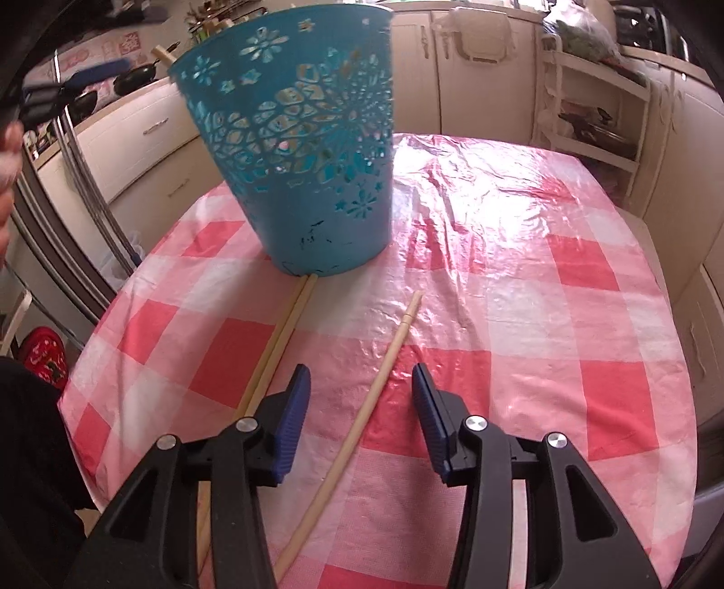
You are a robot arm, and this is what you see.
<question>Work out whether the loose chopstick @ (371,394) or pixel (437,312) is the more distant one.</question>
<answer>pixel (437,312)</answer>
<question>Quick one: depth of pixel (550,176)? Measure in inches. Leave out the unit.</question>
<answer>9.4</answer>
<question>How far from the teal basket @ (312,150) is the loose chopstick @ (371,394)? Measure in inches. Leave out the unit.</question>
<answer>4.6</answer>
